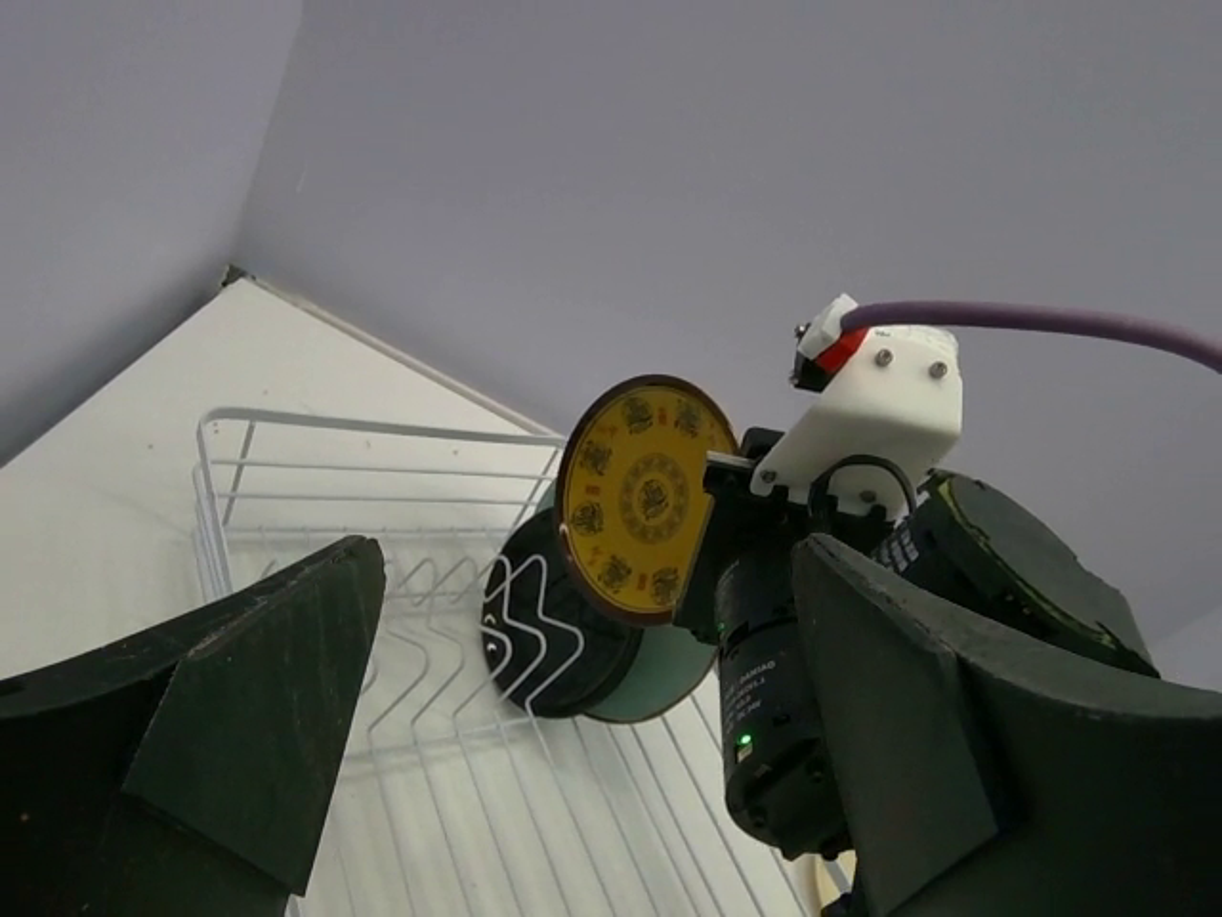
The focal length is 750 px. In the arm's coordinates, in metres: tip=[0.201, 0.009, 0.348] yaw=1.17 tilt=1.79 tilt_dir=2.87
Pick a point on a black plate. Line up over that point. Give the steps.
Black plate: at (547, 640)
Spot straight below the gripper: below the image
Error right in the image ≈ 0.120 m
Error up in the image ≈ 0.239 m
Image right, in the arm's axes = (cos(yaw), sin(yaw)) = (cos(1.17), sin(1.17)) = (0.390, 0.921)
Image up, in the arm's axes = (-sin(yaw), cos(yaw)) = (-0.921, 0.390)
Move = error right × image right + error up × image up = 0.120 × (0.390, 0.921) + 0.239 × (-0.921, 0.390) = (-0.173, 0.204) m
Goal = tip + move = (0.201, 0.009) + (-0.173, 0.204) = (0.028, 0.213) m
Length of the move = √((-0.173)² + 0.204²) = 0.267 m
Lined up already (within 0.02 m)? 0.267 ≥ 0.02, so no
